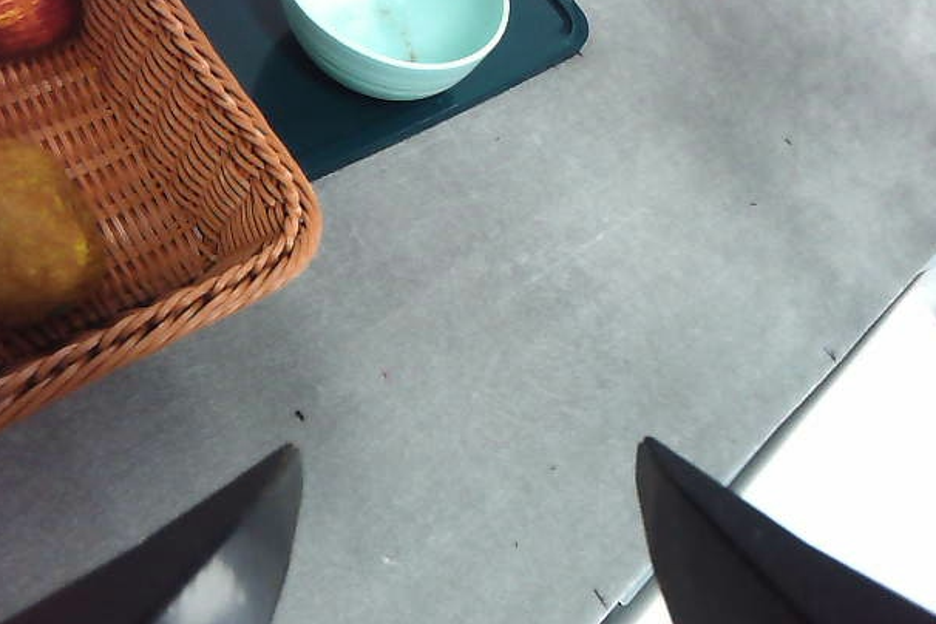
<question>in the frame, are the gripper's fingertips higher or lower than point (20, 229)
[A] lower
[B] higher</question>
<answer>A</answer>
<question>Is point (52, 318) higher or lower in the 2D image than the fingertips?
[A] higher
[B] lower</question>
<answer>A</answer>
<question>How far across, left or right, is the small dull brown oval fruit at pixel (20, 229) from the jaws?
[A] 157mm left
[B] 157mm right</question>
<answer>A</answer>
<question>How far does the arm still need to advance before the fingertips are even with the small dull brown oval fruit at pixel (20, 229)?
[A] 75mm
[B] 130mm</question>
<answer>B</answer>
